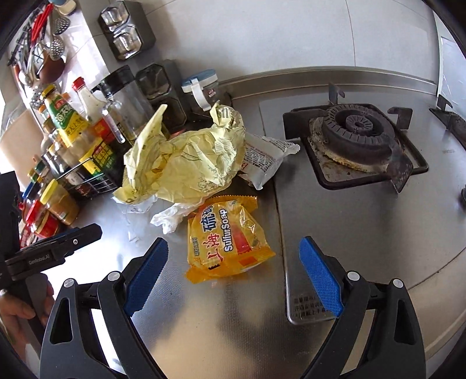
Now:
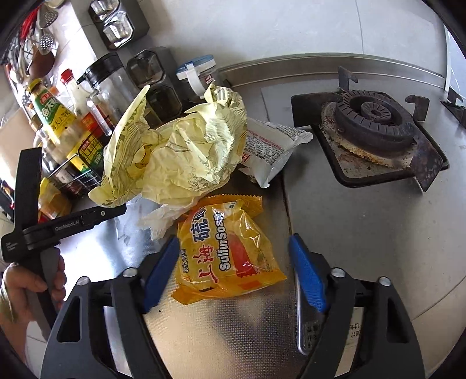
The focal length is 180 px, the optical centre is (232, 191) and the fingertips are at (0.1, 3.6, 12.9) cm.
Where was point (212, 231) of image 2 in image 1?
[218, 222]
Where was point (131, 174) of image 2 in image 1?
[148, 178]
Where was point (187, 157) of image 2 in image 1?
[198, 165]
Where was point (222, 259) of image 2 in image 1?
[226, 243]
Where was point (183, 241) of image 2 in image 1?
[194, 231]
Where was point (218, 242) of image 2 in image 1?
[222, 231]
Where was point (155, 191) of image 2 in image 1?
[170, 192]
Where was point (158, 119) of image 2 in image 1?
[165, 128]
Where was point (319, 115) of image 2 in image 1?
[307, 128]
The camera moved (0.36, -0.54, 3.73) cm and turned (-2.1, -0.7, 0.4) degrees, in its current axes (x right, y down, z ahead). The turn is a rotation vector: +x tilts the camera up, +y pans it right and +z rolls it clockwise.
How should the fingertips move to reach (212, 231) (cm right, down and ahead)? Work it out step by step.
Match in image 1: (218, 222)
Lens distortion: small
Corrected for the turn = (218, 222) rotated by (2.1, 0.7, -0.4) degrees = (220, 215)
Shift in y = 215 - 231 = -16 px
Pixels from centre = 215 - 191 = 24 px
Depth = (focal length · move down - pixels from centre · move ahead) / shift = (180 · (-0.54) - 24 · 3.73) / (-16) = (-97.2 - 89.52) / (-16) = -186.72 / (-16) = 11.7 cm
Right of the camera = (x - centre x) · depth / focal length = (212 - 232) · 11.7 / 180 = -1.3 cm
Down from the camera = (y - centre y) · depth / focal length = (231 - 191) · 11.7 / 180 = 2.6 cm
From the fingertips = (right, down, depth) - fingertips = (-1.3, 2.6, 11.7) - (0.1, 3.6, 12.9) = (-1.4, -1.0, -1.2) cm
Is that point where the fingertips would close? maybe
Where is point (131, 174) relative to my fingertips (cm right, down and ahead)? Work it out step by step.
Match in image 1: (148, 178)
Lens distortion: too large to triangulate
Depth by eye ≈ 13.9 cm
Right of the camera ≈ -8.8 cm
Down from the camera ≈ -1.5 cm
From the fingertips = (right, down, depth) - fingertips = (-8.8, -1.5, 13.9) - (0.1, 3.6, 12.9) = (-8.9, -5.1, 1.0) cm
Is that point where the fingertips would close? no
